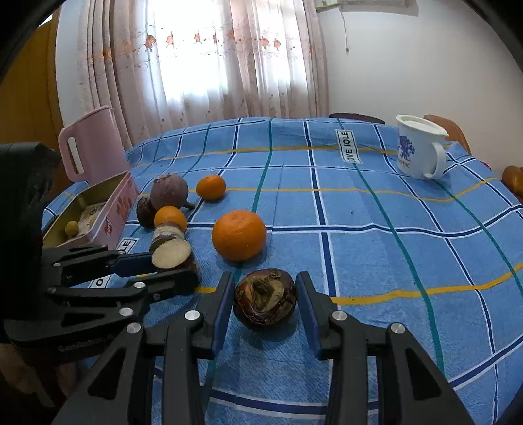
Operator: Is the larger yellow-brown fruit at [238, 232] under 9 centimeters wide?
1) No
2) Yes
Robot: 2
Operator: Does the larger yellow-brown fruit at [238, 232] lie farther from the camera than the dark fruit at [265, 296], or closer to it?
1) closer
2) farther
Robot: 2
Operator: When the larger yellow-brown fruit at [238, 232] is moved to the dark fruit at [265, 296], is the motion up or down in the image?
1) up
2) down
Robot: 2
